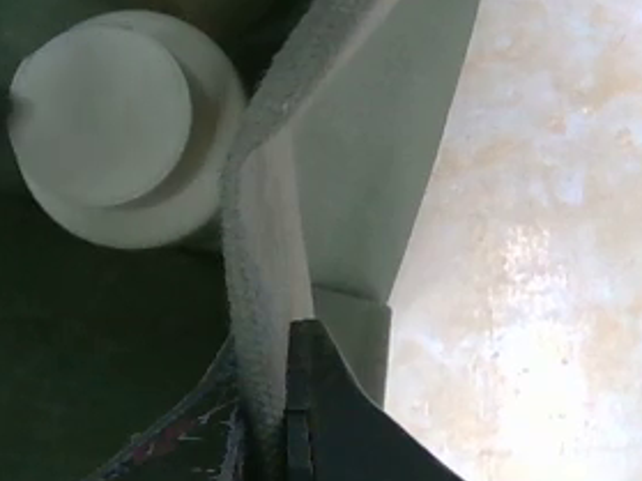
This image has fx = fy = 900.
Operator: Taking 30 cm as the threshold, is the spot at (606, 431) beyond it from the camera?
[A] Yes
[B] No
Robot: A
Operator: Tell me how far into the scene the spot at (422, 231) sits, measured from the camera.
[A] 23.6 cm
[B] 37.5 cm
Robot: B
Operator: How much farther from the camera is the spot at (562, 479) than the spot at (194, 159)?
[A] 43.7 cm
[B] 24.8 cm
[C] 77.3 cm
[D] 14.0 cm
Robot: D
Operator: Please report the distance between the lens and the spot at (350, 380).
[A] 6.3 cm
[B] 11.3 cm
Robot: B
Operator: what depth is the spot at (511, 334) at
[A] 21.1 cm
[B] 37.4 cm
[C] 66.6 cm
Robot: B
Operator: Tell me the distance between the camera and the spot at (452, 150).
[A] 37.5 cm
[B] 17.7 cm
Robot: A
